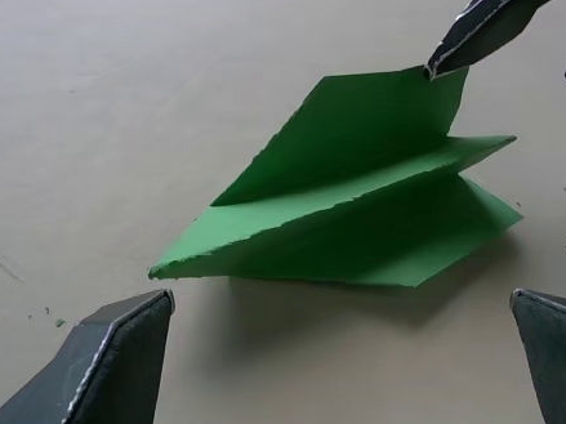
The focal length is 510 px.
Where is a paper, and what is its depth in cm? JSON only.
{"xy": [353, 197], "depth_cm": 17.2}
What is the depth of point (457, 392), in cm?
16.3
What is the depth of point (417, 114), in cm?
19.1
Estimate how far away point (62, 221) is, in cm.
16.5
